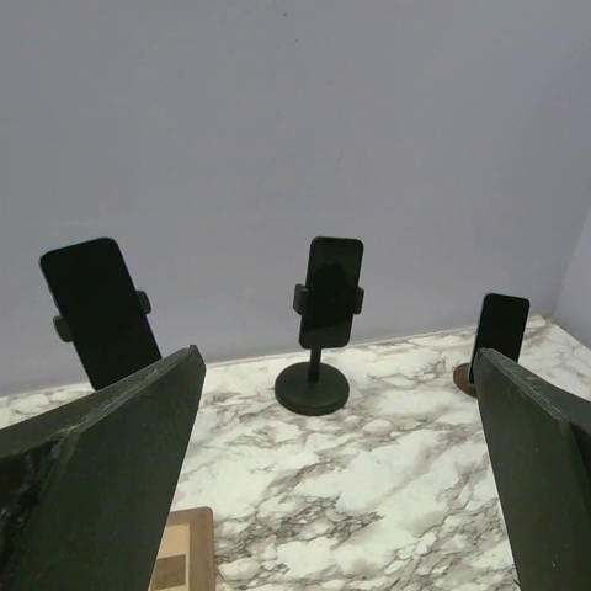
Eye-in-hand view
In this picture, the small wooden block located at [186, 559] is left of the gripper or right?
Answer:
left
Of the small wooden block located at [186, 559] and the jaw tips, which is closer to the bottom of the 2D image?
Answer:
the small wooden block located at [186, 559]
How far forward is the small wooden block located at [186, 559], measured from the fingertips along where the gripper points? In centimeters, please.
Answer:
2.3
